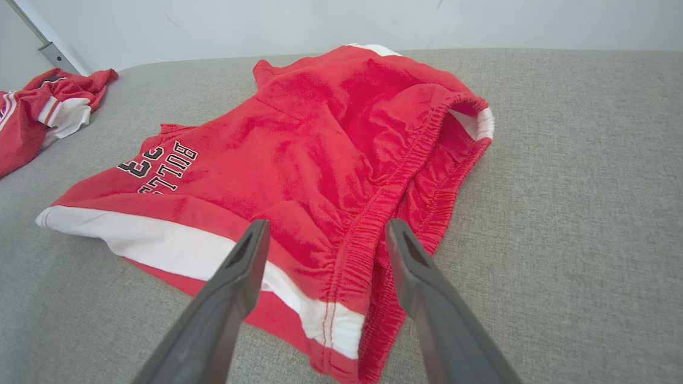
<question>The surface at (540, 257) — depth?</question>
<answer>6.1 inches.</answer>
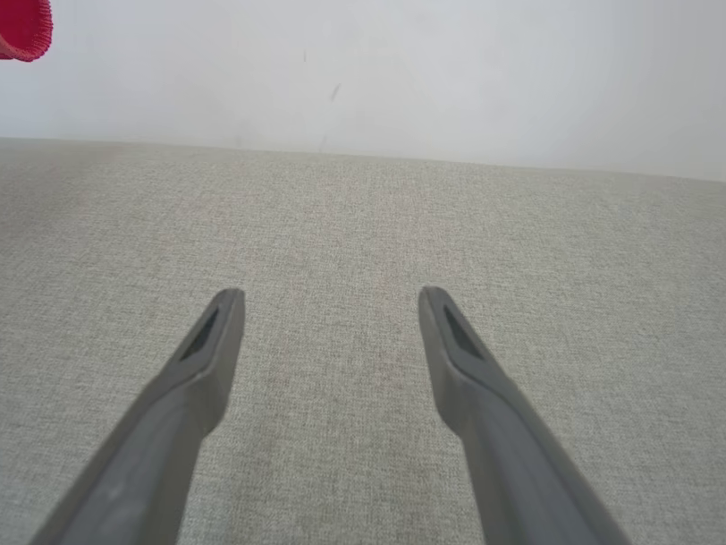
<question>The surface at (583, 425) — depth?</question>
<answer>6.9 inches.</answer>
